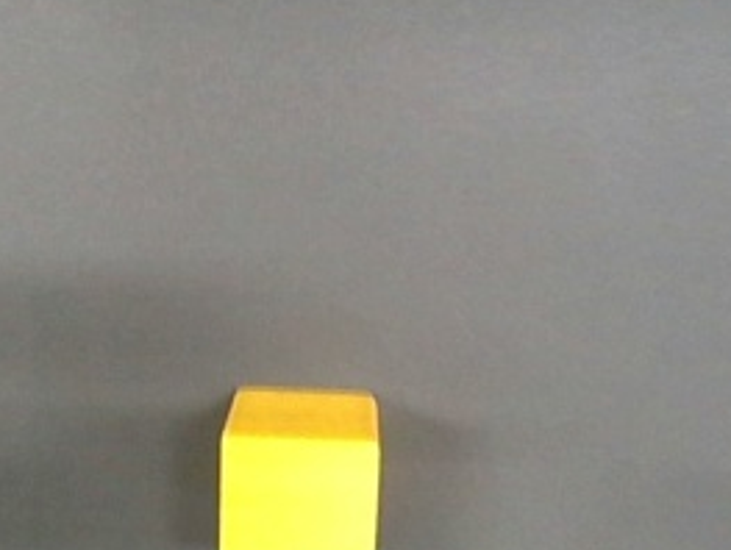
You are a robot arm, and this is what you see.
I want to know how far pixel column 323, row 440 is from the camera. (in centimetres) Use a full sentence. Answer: From the lens, pixel column 323, row 440 is about 33.8 centimetres away.
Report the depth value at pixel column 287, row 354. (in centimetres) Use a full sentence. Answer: Pixel column 287, row 354 appears at a camera distance of 38.4 centimetres.
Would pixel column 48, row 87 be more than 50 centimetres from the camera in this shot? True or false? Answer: false
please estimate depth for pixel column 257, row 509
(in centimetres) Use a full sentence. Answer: The camera sees pixel column 257, row 509 at a depth of 33.6 centimetres.
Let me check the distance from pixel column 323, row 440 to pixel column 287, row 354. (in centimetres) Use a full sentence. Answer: Pixel column 287, row 354 lies at a distance from pixel column 323, row 440 of about 5.3 centimetres.
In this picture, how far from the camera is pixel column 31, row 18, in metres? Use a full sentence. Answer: Looking through the camera, pixel column 31, row 18 is about 0.357 metres away.
